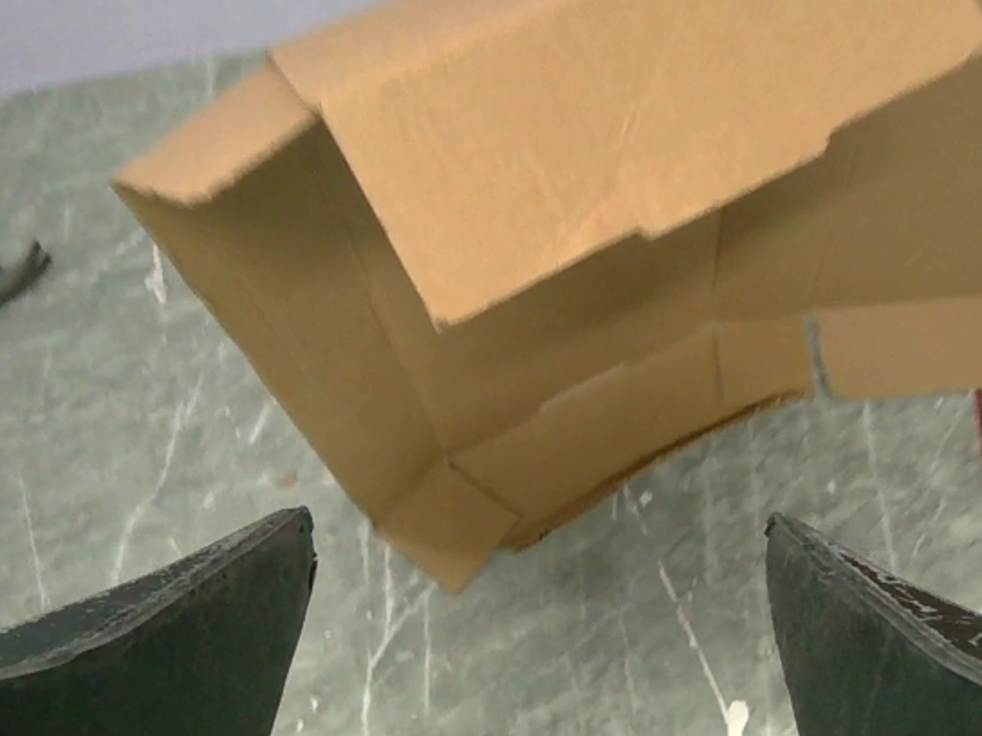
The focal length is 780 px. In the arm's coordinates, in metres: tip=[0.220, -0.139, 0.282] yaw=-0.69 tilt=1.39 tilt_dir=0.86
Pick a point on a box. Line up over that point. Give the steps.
Box: pixel (509, 220)
Spot straight below the gripper: (506, 733)
Error right in the picture ≈ -0.009 m
Error up in the picture ≈ 0.087 m
Picture right, in the arm's axes = (cos(yaw), sin(yaw)) = (cos(-0.69), sin(-0.69)) = (0.771, -0.637)
Picture up, in the arm's axes = (-sin(yaw), cos(yaw)) = (0.637, 0.771)
Move = error right × picture right + error up × picture up = -0.009 × (0.771, -0.637) + 0.087 × (0.637, 0.771) = (0.048, 0.073) m
New position = tip + move = (0.220, -0.139) + (0.048, 0.073) = (0.268, -0.066) m
Length of the move = √(0.048² + 0.073²) = 0.087 m
Lined up already (within 0.02 m)? 0.087 ≥ 0.02, so no
